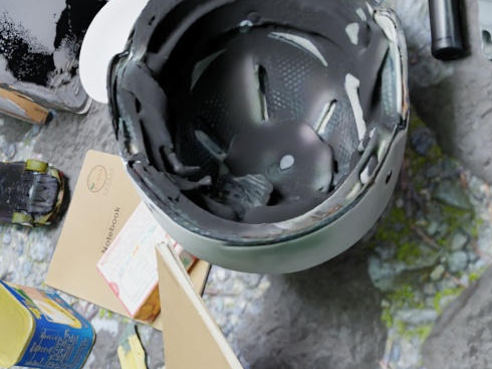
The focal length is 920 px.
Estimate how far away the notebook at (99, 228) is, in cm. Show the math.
Edge pixels: (64, 220), (210, 269)
True size ≈ 14.9 cm
Apparent size = sqrt((210 - 64)^2 + (269 - 220)^2) = 154 px
Depth = focal length * true size / apparent size = 920 * 14.9 / 154 = 89.0 cm
